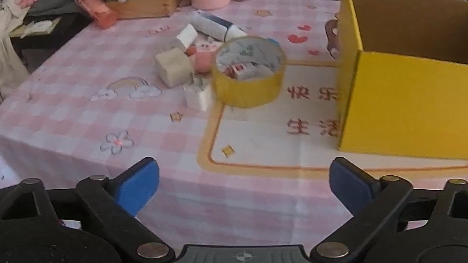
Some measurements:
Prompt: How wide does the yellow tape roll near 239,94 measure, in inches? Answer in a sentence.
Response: A grasp on the yellow tape roll near 239,94 requires a jaw opening of about 3.3 in.

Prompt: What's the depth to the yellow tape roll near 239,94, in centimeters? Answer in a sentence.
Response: The camera is separated from the yellow tape roll near 239,94 by 35.5 cm.

